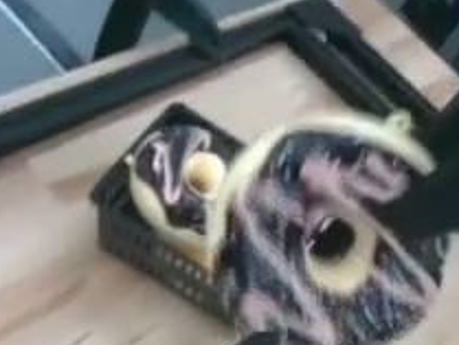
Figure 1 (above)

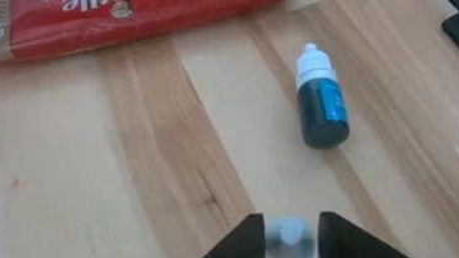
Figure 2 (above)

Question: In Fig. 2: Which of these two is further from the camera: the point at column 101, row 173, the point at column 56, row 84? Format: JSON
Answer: {"result": "point at column 56, row 84"}

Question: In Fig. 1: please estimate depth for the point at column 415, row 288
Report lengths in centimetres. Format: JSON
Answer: {"result_cm": 23.6}

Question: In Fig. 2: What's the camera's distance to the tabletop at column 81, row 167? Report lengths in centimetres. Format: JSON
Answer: {"result_cm": 17.1}

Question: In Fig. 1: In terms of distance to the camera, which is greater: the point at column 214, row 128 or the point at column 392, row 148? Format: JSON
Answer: {"result": "point at column 214, row 128"}

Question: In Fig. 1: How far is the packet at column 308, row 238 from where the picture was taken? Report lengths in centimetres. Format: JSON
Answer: {"result_cm": 22.4}

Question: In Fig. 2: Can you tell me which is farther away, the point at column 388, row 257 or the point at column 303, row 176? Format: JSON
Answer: {"result": "point at column 303, row 176"}

